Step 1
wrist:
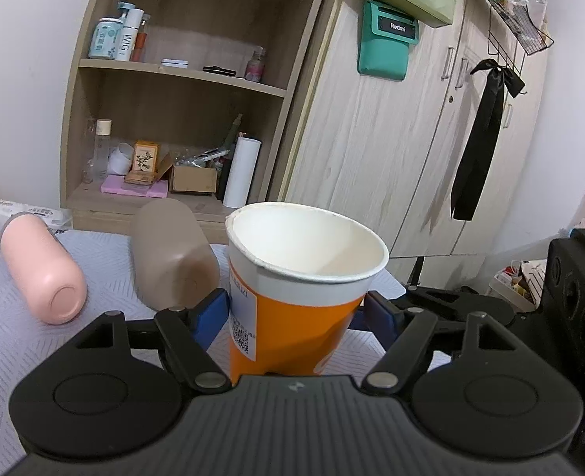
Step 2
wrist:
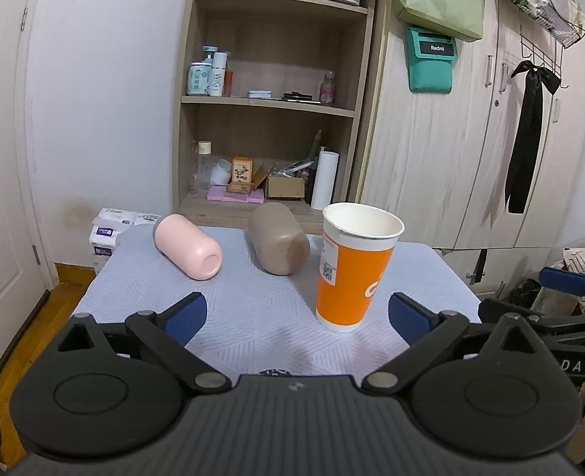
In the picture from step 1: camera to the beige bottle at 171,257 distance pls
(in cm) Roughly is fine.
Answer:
22 centimetres
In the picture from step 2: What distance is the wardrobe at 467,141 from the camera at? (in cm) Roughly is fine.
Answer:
71 centimetres
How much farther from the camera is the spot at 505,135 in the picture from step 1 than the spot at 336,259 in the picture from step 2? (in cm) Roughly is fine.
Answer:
57 centimetres
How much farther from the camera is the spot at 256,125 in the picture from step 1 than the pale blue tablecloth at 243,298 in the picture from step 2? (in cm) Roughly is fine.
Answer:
36 centimetres
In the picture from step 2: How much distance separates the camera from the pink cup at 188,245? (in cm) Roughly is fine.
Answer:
36 centimetres
